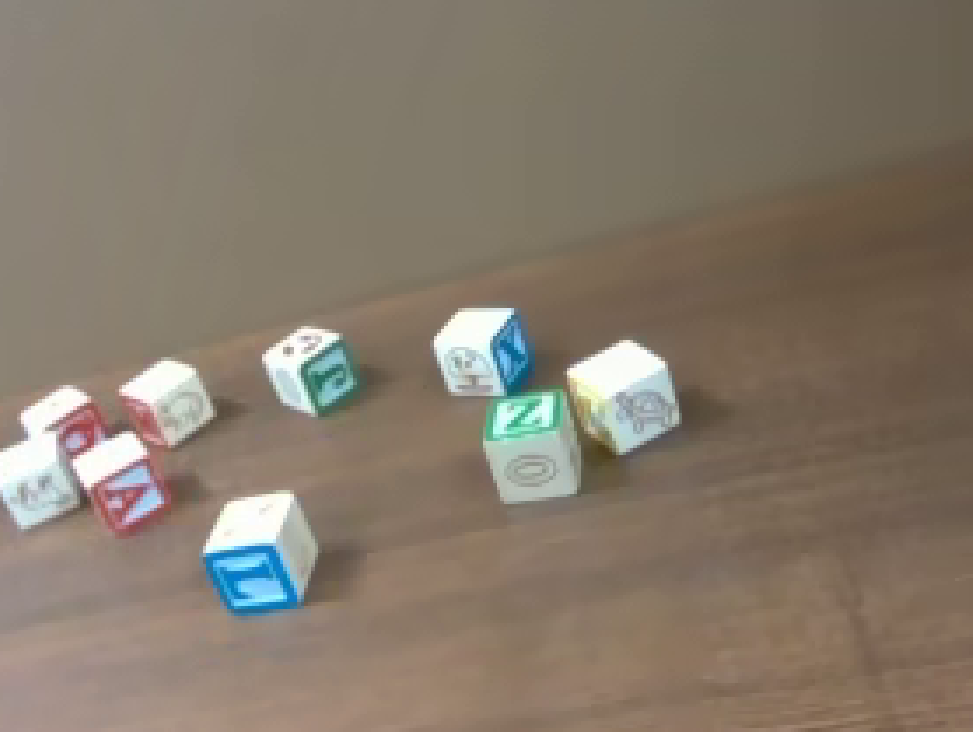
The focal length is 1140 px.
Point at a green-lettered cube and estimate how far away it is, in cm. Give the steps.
Location: (533, 446)
Opposite edges: (521, 393), (541, 499)
Size in the image = √((541 − 521)² + (499 − 393)²) = 108 px
Real size ≈ 4.1 cm
Depth = focal length × real size ÷ size in the image = 1140 × 4.1 ÷ 108 = 43.3 cm
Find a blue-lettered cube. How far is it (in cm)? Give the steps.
Location: (260, 548)
Opposite edges: (253, 499), (270, 610)
Size in the image = √((270 − 253)² + (610 − 499)²) = 112 px
Real size ≈ 4.2 cm
Depth = focal length × real size ÷ size in the image = 1140 × 4.2 ÷ 112 = 42.8 cm
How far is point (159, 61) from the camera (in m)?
0.600
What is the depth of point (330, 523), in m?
0.465
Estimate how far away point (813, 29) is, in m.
0.588
